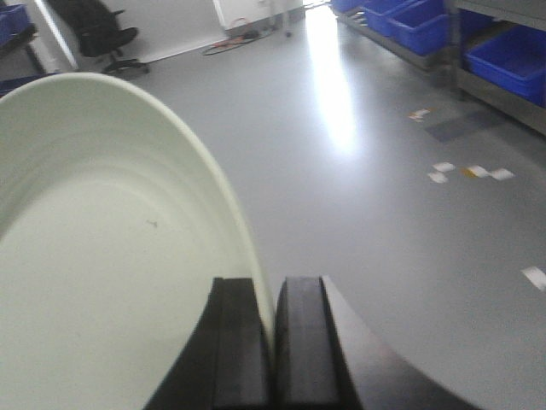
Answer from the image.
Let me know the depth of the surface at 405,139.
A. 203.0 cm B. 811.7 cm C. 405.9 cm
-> A
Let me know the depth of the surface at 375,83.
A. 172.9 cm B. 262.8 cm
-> B
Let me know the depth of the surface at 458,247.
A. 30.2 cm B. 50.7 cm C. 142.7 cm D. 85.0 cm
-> C
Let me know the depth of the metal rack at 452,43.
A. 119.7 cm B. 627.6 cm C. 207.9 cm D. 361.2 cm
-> C
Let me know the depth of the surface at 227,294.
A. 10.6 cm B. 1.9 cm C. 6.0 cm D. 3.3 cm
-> A
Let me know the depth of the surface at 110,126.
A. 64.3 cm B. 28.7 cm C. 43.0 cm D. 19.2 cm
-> D
